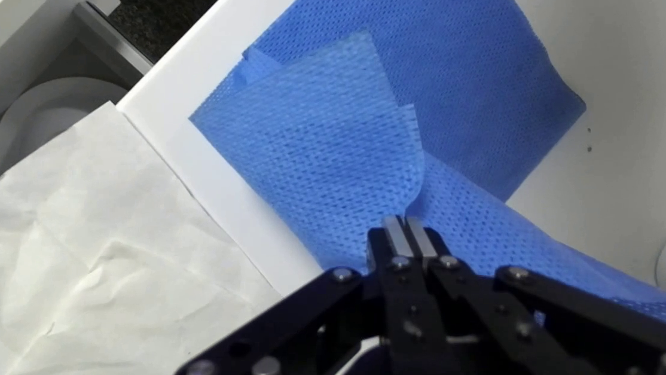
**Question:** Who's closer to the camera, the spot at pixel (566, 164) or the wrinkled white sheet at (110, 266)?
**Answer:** The wrinkled white sheet at (110, 266) is closest.

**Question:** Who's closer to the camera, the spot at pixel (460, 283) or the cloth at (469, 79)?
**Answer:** The spot at pixel (460, 283) is closest.

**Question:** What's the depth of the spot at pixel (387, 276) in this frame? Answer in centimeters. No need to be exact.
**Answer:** Estimated at 12 cm.

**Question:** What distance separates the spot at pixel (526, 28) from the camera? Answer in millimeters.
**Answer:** Close to 340 mm.

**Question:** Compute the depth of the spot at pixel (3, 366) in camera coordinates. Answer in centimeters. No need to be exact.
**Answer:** 26 cm from the camera.

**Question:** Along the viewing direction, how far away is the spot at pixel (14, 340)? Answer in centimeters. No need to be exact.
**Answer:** Estimated at 26 cm.

